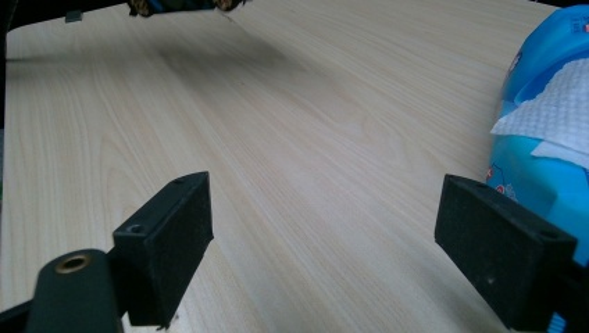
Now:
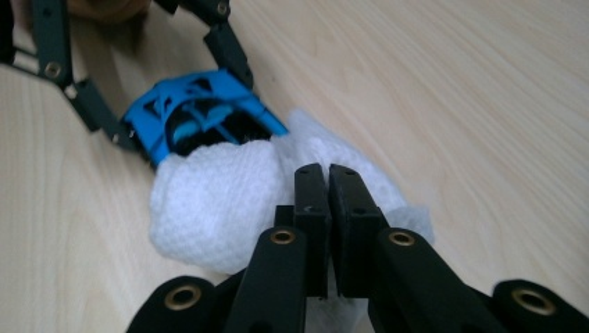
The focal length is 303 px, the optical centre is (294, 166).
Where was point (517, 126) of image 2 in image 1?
[416, 85]
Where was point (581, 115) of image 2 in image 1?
[462, 74]
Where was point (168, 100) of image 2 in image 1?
moved
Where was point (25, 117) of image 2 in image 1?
[73, 125]
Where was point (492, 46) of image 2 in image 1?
[399, 45]
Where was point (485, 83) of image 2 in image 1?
[394, 66]
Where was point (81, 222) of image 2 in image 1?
[115, 173]
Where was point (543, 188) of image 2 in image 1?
[435, 114]
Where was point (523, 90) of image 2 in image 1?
[421, 66]
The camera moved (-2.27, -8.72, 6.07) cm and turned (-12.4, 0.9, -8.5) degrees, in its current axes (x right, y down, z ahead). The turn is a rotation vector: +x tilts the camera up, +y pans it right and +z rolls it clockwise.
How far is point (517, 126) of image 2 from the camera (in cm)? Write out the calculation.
Same point in image 1: (416, 85)
Lens distortion: small
Corrected for the turn = (416, 85) rotated by (12.4, -0.9, 8.5) degrees = (436, 31)
Shift in y = 31 - 126 = -95 px
Pixels from centre = 31 - 166 = -135 px
Depth = (focal length * move down - pixels from centre * move ahead) / shift = (303 * (-8.72) - (-135) * 6.07) / (-95) = (-2642.16 - (-819.45)) / (-95) = -1822.71 / (-95) = 19.2 cm
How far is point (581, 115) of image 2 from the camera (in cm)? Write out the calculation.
Same point in image 1: (462, 74)
Lens distortion: small
Corrected for the turn = (462, 74) rotated by (12.4, -0.9, 8.5) degrees = (488, 26)
Shift in x = 488 - 581 = -93 px
Pixels from centre = 488 - 294 = 194 px
Depth = (focal length * move right - pixels from centre * move ahead) / shift = (303 * (-2.27) - 194 * 6.07) / (-93) = (-687.81 - 1177.58) / (-93) = -1865.39 / (-93) = 20.1 cm
